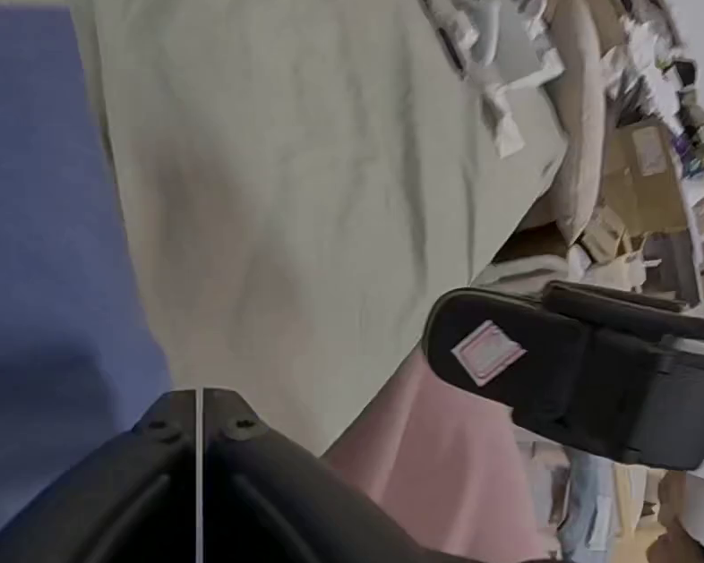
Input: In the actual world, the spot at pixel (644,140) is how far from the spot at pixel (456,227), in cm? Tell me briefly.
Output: Around 129.3 centimeters, point to point.
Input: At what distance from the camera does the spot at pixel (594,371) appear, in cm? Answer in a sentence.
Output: It's roughly 16.5 centimeters from the lens.
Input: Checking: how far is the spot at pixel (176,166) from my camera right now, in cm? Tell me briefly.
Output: Looks like 19.6 centimeters.
